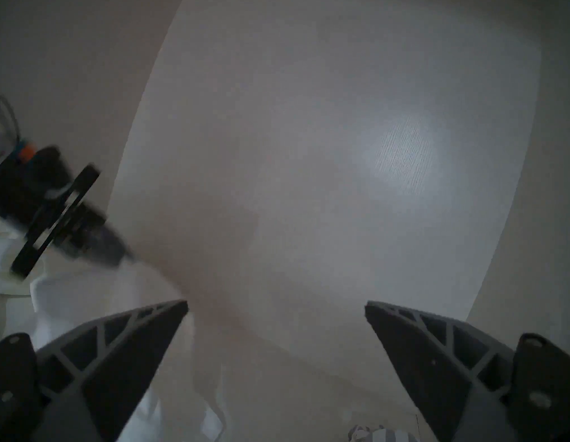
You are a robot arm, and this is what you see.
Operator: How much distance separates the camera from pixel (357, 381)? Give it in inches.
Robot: Around 21.0 in
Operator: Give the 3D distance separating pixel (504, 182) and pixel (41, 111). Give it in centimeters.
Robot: Around 97.4 cm
